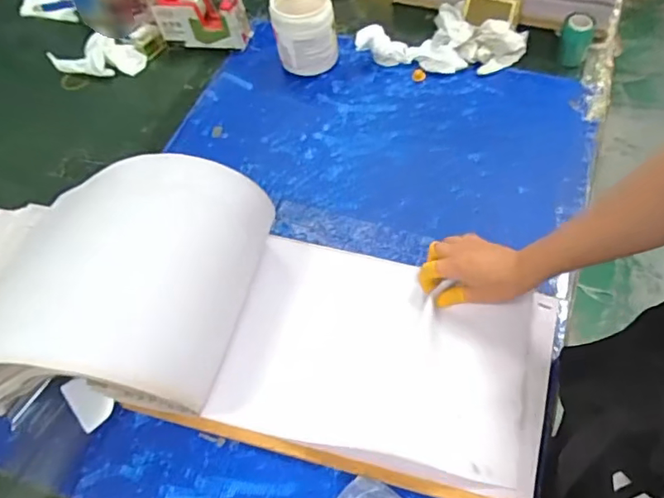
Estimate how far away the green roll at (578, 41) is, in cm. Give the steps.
Edges: (583, 14), (567, 70)
Actual size: about 9.4 cm
Size in the image = sqrt((583 - 567)^2 + (70 - 14)^2) = 58 px
Focal length: about 530 px
Depth = focal length * actual size / size in the image = 530 * 9.4 / 58 = 85.9 cm
